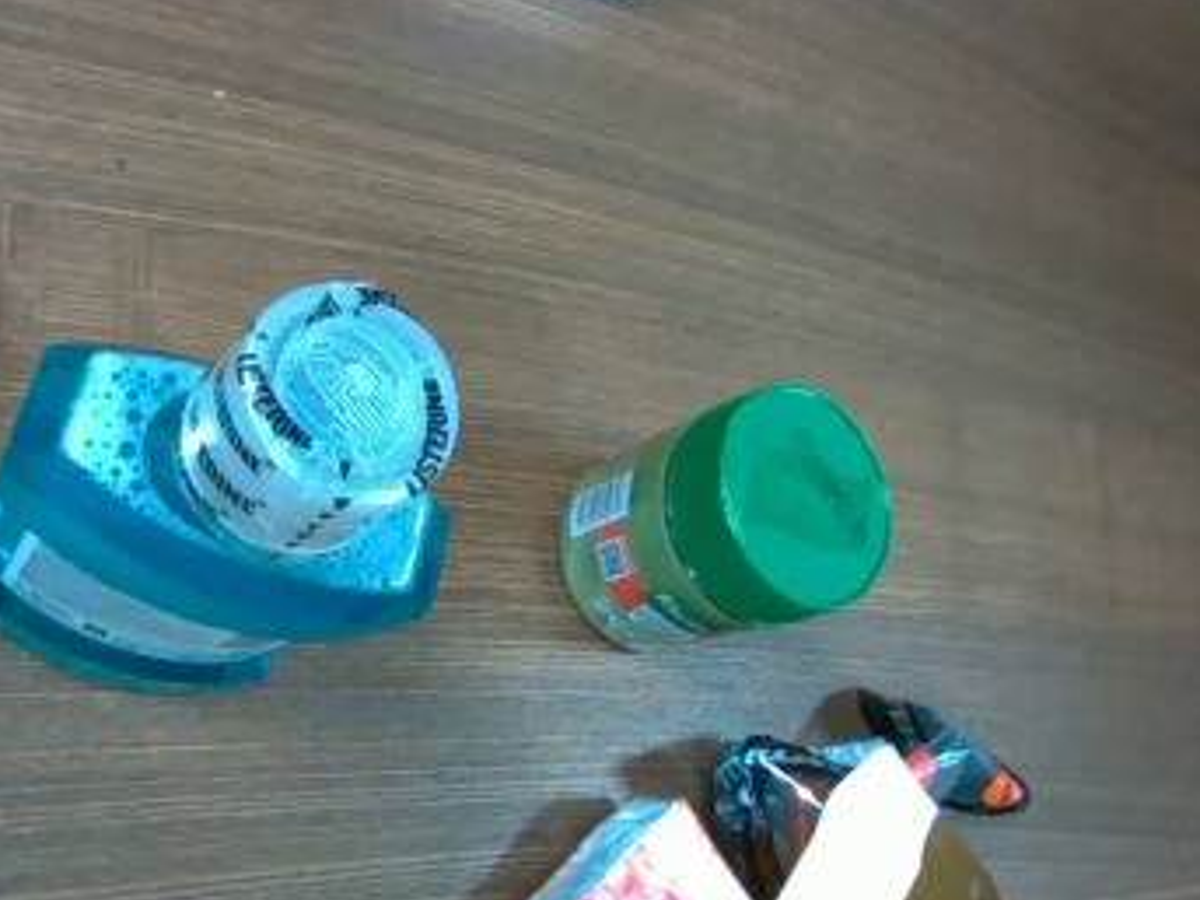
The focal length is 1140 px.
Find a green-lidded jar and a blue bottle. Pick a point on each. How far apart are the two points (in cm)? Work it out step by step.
Green-lidded jar: pixel (729, 523), depth ≈ 30.2 cm
Blue bottle: pixel (208, 527), depth ≈ 17.1 cm
Offset across the image ≈ 10.6 cm
Depth offset = 30.2 − 17.1 = 13.1 cm
Distance = √(offset across the image² + depth offset²) = √(10.6² + 13.1²) = 16.9 cm
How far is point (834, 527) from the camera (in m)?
0.32
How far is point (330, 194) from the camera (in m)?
0.36
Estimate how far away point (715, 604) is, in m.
0.32
